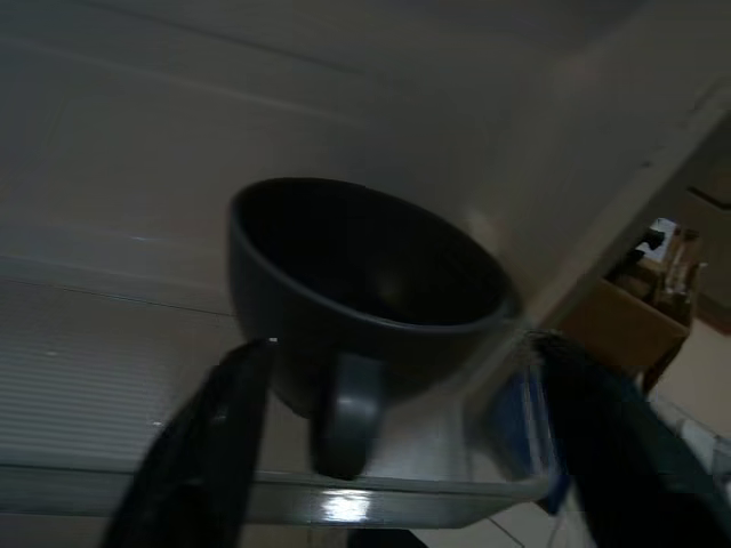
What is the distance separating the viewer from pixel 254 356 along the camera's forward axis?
0.10 metres

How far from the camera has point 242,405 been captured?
8.7 cm

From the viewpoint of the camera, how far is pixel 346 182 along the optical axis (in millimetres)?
225

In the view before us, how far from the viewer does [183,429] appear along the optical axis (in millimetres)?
75

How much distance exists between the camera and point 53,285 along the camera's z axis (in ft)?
0.78

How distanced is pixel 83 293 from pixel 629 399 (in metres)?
0.25

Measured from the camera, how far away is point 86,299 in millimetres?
236

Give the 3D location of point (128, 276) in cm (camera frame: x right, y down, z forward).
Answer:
(-12.4, 0.4, 24.0)

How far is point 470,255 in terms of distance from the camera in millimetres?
212

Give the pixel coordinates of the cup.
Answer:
(366,275)

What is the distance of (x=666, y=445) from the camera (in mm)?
70

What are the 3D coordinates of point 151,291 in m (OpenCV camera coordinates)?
(-0.114, 0.012, 0.245)
